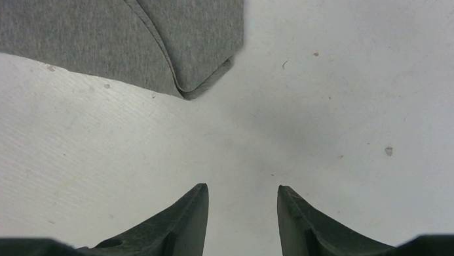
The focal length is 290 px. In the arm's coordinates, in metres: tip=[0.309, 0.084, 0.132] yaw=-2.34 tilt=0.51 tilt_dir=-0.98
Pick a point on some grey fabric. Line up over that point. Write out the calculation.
Grey fabric: pixel (95, 36)
Where the gripper would land: (227, 124)
Offset right in the image ≈ -0.102 m
Offset up in the image ≈ 0.075 m
Image right, in the arm's axes = (cos(yaw), sin(yaw)) = (cos(-2.34), sin(-2.34)) = (-0.696, -0.718)
Image up, in the arm's axes = (-sin(yaw), cos(yaw)) = (0.718, -0.696)
Move = offset right * image right + offset up * image up = -0.102 * (-0.696, -0.718) + 0.075 * (0.718, -0.696) = (0.125, 0.021) m
New position = tip + move = (0.309, 0.084) + (0.125, 0.021) = (0.434, 0.105) m
Length of the move = sqrt(0.125^2 + 0.021^2) = 0.127 m
Lined up to begin with (within 0.02 m)? 0.127 >= 0.02, so no
